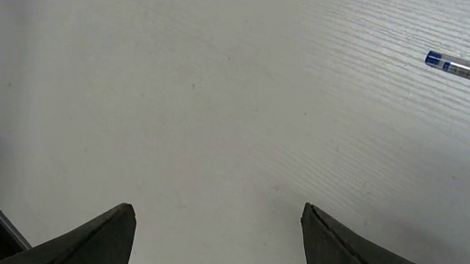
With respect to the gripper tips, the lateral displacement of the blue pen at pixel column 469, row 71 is 15.6 cm to the right.
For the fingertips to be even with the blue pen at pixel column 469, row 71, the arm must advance 11.2 cm.
